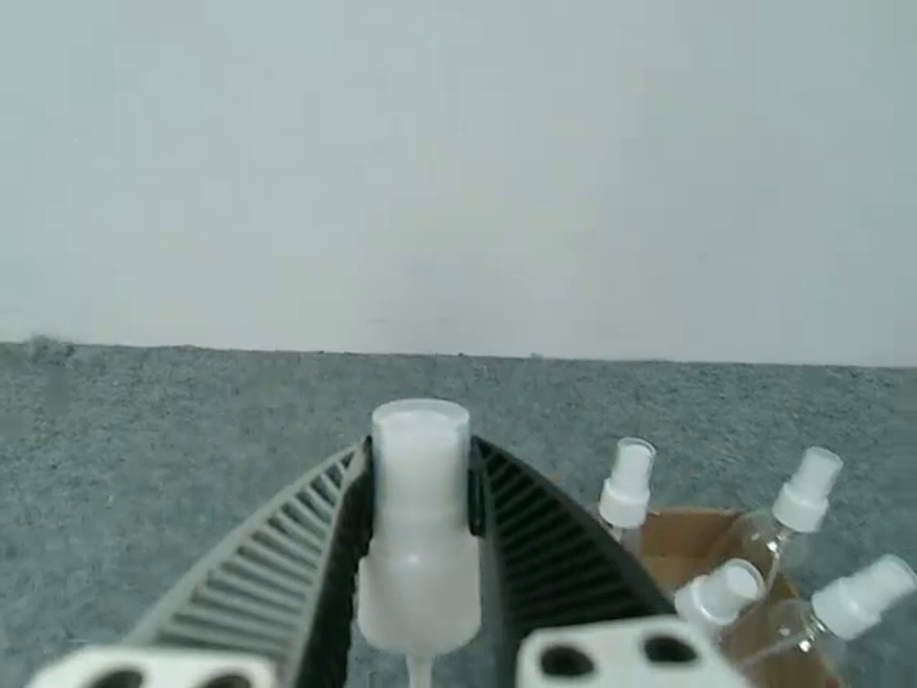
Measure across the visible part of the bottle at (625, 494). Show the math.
Real size ≈ 2.3 cm
Opposite edges: (602, 490), (648, 499)
Apparent size = √((648 − 602)² + (499 − 490)²) = 47 px
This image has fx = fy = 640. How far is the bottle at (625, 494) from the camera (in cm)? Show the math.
Depth = focal length × real size / apparent size = 640 × 2.3 / 47 = 31.3 cm
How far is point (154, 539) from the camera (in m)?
0.369
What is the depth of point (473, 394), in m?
0.500
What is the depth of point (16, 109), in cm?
41.3
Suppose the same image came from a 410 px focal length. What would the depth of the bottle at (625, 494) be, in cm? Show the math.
Depth = focal length × real size / apparent size = 410 × 2.3 / 47 = 20.1 cm
